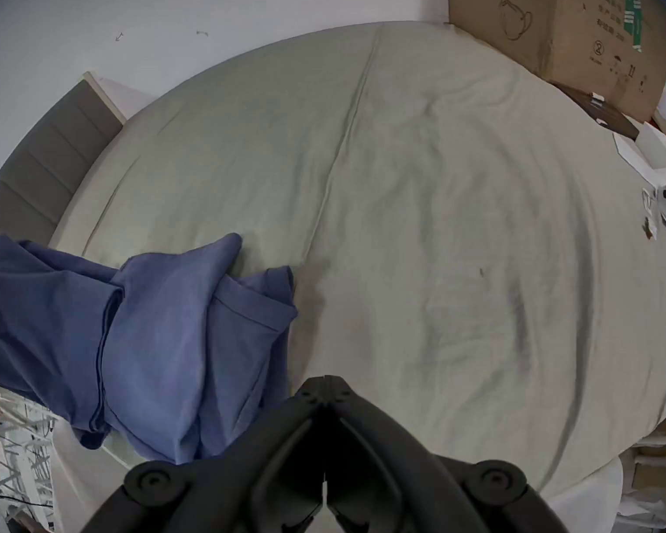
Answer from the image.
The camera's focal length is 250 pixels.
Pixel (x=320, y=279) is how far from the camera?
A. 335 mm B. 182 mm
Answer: B
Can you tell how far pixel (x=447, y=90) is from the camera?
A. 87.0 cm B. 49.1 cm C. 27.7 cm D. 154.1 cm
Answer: C
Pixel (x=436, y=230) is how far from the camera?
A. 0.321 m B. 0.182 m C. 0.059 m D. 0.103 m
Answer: B
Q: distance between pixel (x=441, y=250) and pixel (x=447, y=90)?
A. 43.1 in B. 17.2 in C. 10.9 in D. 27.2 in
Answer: C
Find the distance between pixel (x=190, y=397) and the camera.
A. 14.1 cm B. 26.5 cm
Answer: A
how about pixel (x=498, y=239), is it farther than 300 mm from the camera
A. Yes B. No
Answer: B
